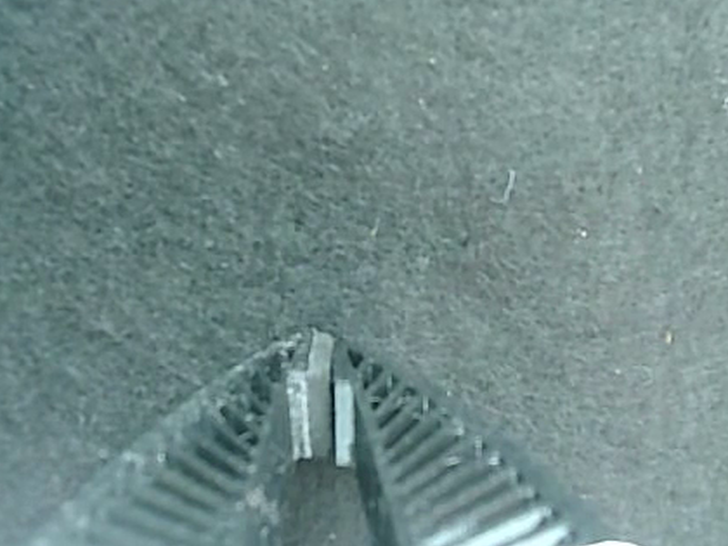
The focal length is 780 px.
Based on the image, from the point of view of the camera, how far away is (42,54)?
12.7 cm

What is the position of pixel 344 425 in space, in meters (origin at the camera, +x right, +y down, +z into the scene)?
(-0.003, 0.024, 0.126)

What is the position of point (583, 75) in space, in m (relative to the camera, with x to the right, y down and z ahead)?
(0.037, -0.033, 0.131)

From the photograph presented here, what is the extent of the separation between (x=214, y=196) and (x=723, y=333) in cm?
8.6

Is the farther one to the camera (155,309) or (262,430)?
(155,309)

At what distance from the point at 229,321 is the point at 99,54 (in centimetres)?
5.0

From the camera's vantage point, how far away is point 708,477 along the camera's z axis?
5.22 inches

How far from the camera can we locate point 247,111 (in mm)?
131

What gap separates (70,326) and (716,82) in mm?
119

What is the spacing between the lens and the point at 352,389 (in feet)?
0.41

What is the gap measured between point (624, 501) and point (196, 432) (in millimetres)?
71

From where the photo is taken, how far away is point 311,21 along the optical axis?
127 millimetres

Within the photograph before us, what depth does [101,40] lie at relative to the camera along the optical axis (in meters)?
0.13

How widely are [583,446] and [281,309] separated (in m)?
0.06

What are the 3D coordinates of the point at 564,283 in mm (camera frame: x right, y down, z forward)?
(31, 2, 123)

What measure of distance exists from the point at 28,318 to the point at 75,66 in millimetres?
45

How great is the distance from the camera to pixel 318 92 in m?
0.13

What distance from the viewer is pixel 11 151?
131mm

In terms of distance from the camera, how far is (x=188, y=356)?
14.2cm
